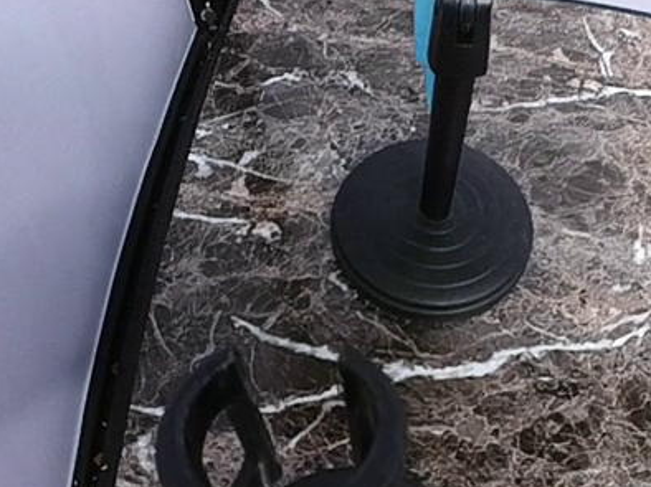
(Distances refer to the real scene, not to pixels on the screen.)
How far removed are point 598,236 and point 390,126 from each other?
0.478ft

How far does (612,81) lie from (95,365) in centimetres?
40.7

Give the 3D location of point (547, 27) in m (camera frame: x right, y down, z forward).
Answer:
(0.170, -0.172, 0.400)

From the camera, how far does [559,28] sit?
1.309ft

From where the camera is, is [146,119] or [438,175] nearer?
[438,175]

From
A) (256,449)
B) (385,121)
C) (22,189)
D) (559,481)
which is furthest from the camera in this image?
(385,121)

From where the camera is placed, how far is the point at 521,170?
332 millimetres

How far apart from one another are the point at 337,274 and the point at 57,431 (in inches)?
7.32

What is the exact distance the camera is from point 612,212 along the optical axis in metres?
0.313

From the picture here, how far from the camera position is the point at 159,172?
40.1 cm

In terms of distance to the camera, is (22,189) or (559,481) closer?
(559,481)

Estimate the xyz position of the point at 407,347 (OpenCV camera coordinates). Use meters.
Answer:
(0.042, 0.053, 0.283)

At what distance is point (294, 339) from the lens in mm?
290

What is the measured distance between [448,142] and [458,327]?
0.100m

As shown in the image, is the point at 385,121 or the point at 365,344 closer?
the point at 365,344

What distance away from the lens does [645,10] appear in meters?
0.434

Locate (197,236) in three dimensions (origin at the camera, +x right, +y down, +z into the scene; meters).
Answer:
(-0.074, -0.004, 0.326)

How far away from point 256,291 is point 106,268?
11.6cm

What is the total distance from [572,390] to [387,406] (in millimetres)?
218

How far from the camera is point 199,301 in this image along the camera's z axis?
30.5 cm

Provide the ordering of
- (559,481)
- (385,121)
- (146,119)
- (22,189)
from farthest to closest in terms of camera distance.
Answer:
1. (146,119)
2. (385,121)
3. (22,189)
4. (559,481)

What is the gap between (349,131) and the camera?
356 mm

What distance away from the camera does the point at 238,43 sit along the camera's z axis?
1.342 feet
